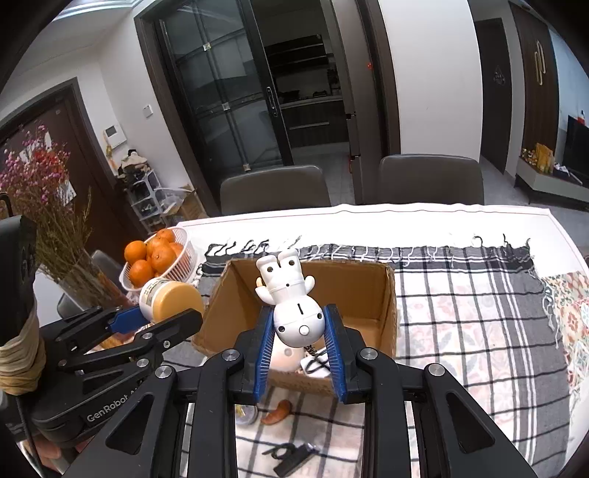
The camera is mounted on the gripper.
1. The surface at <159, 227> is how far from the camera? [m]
1.705
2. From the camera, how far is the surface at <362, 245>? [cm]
51.3
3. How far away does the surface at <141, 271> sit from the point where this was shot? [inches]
18.1
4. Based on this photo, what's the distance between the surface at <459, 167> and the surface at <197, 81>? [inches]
65.1
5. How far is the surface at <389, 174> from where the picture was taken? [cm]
61.6
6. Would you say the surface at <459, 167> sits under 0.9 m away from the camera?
Yep
